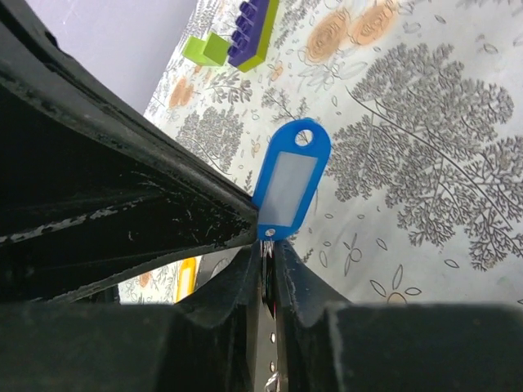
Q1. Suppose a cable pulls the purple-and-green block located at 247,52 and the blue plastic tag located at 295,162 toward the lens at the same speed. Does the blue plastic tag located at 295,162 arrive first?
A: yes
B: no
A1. A

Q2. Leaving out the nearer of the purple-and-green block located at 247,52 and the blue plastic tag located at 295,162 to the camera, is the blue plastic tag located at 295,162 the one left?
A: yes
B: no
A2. B

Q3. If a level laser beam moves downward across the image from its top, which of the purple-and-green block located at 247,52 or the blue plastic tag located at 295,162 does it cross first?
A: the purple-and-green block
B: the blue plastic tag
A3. A

